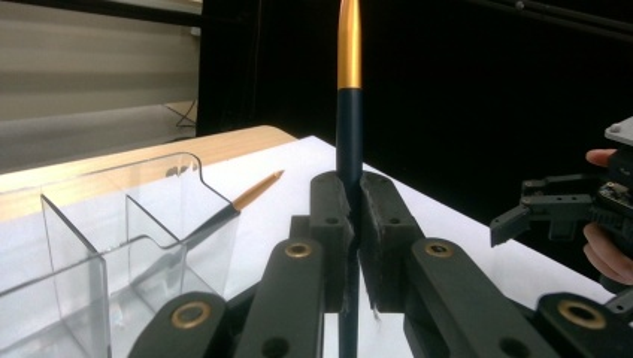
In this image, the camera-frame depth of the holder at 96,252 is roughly 0.138 m.
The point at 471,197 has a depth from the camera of 1.060 m.
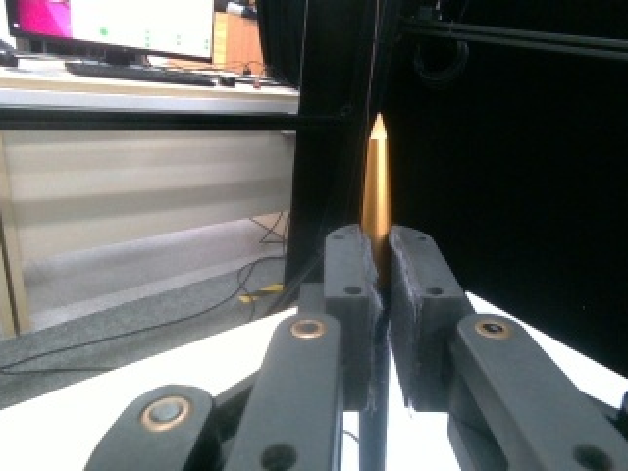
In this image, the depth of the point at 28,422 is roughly 0.303 m.
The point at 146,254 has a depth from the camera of 1.795 m.
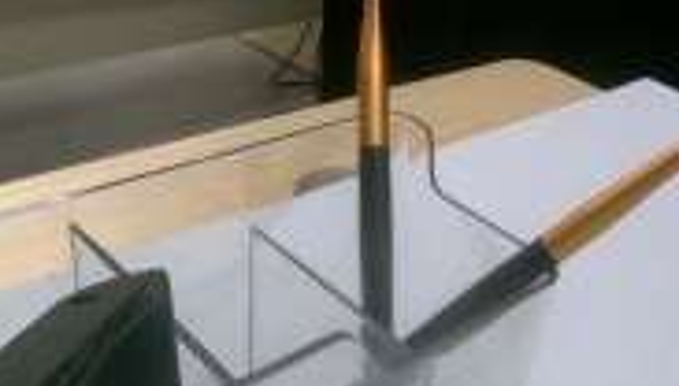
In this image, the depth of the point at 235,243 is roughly 0.186 m.
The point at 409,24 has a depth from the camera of 1.407 m.
